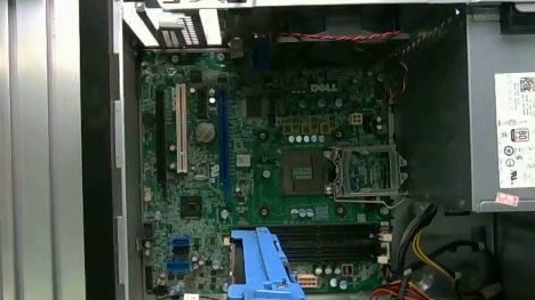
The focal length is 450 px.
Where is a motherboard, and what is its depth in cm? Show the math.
Location: (252, 145)
Edges: (143, 172), (399, 172)
Size in pixels = 399 − 143 = 256 px
Physical size ≈ 24.5 cm
Distance from the camera = focal length × physical size / size in pixels = 450 × 24.5 / 256 = 43.1 cm
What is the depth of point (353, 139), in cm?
44.3
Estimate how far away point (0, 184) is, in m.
0.466
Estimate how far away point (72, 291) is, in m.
0.464
